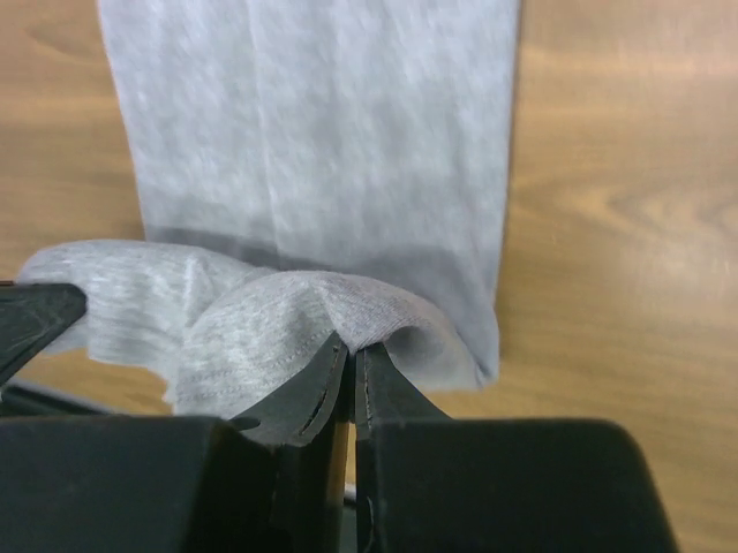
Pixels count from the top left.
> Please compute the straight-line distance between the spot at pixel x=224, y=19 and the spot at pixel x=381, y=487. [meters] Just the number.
0.226
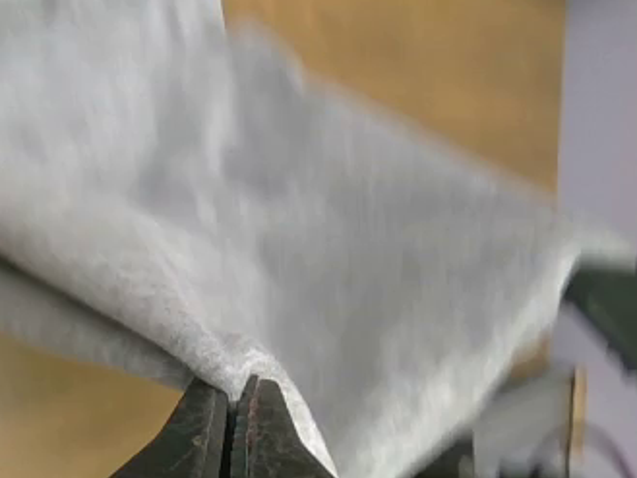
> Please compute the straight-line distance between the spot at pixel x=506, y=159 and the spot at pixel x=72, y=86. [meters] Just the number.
0.427
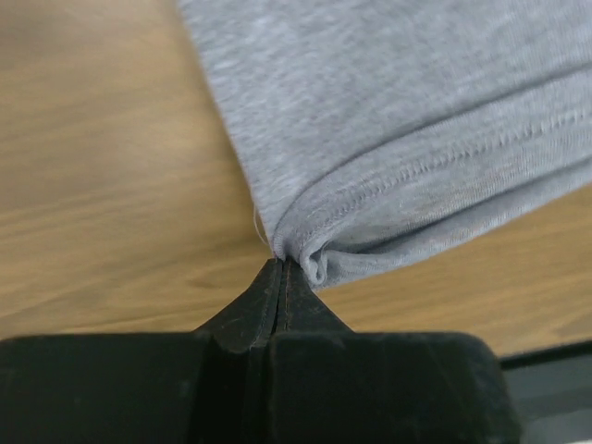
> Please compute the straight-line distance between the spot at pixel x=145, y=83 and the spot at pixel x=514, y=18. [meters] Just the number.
0.126
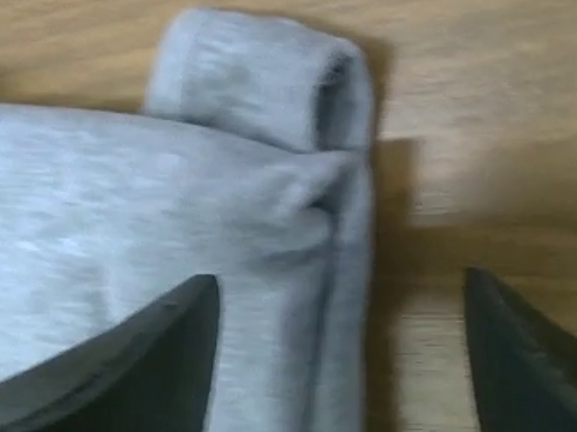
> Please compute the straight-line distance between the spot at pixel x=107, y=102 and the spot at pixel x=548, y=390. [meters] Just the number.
0.168
